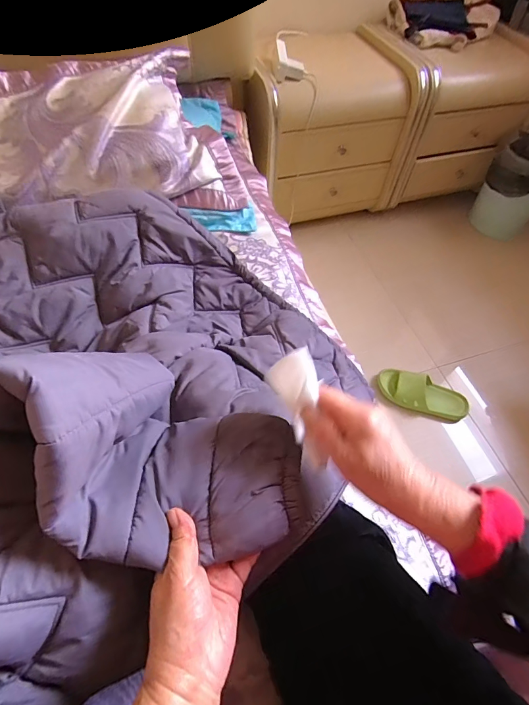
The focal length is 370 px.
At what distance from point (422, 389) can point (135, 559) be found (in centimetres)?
84.0

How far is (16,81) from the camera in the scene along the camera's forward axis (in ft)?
2.341

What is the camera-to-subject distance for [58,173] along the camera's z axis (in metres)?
0.669

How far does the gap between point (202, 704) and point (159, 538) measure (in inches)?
4.16

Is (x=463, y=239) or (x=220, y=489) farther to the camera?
(x=463, y=239)

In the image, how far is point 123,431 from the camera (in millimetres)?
315

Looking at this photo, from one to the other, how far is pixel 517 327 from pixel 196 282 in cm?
164.8

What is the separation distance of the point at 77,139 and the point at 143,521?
0.675 m

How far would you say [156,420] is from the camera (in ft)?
1.334

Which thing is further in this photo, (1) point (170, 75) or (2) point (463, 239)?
(2) point (463, 239)

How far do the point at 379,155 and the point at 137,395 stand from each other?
3.808 feet

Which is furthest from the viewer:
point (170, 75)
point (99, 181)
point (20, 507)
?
point (170, 75)

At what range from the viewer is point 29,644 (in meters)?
0.270

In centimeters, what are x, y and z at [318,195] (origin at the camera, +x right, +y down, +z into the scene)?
(18.2, -52.7, 124.5)

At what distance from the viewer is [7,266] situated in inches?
20.52

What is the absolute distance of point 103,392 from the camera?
299mm

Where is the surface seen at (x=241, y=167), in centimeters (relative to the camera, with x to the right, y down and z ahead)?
(-5.5, -43.9, 87.8)

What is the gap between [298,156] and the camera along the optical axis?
1072mm

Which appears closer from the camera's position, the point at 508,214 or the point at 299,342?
the point at 299,342

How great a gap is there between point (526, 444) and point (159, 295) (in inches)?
46.96

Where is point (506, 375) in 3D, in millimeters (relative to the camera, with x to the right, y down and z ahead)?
(732, 70, 1118)

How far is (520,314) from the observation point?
161.3 cm

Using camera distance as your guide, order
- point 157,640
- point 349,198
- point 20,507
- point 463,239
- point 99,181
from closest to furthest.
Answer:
point 157,640, point 20,507, point 99,181, point 349,198, point 463,239
